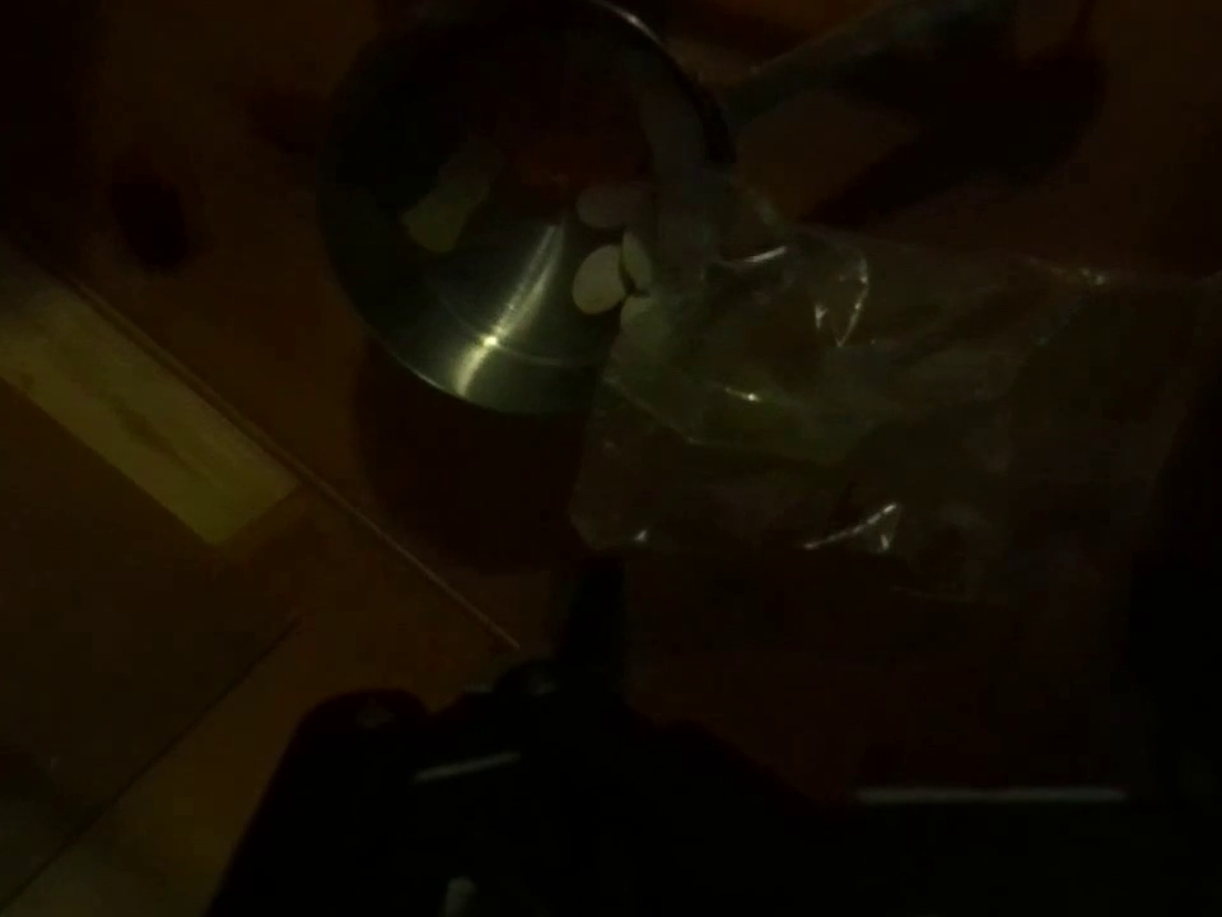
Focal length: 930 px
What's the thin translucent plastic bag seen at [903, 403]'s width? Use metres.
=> approximately 0.073m
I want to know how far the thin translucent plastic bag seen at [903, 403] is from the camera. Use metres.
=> approximately 0.207m
